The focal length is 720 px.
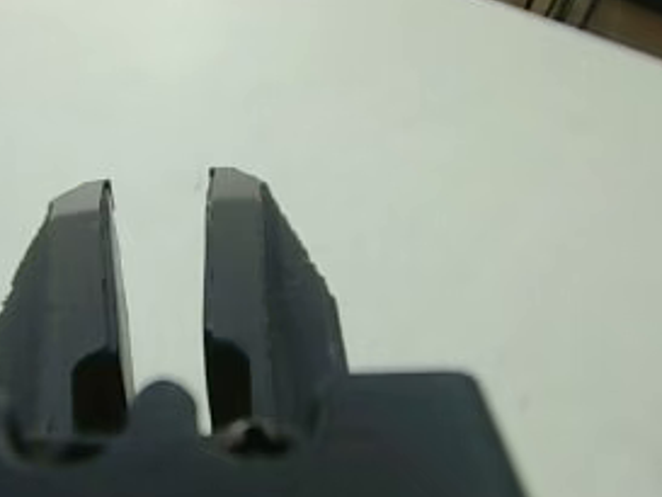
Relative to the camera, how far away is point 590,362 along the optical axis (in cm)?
29.9

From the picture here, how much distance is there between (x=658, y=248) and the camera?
0.38 metres

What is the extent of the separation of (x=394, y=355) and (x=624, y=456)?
0.08 m

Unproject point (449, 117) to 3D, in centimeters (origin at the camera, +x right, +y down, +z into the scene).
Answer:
(6.6, -7.5, 43.2)

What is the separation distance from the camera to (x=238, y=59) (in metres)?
0.42

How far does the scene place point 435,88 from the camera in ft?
1.50

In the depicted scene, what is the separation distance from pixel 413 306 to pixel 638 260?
12.9 cm

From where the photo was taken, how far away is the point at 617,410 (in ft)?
0.93

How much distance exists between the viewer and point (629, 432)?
0.28 m

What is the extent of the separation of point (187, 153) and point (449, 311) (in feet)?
0.45

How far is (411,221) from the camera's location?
34.1cm

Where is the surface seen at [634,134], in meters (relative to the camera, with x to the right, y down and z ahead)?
(0.177, -0.069, 0.473)

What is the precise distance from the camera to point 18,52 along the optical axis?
366mm

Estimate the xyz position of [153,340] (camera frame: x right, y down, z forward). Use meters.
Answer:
(-0.060, 0.032, 0.243)

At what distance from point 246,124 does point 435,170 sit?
9.8 centimetres

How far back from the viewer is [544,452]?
0.846ft

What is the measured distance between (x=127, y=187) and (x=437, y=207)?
0.15 meters
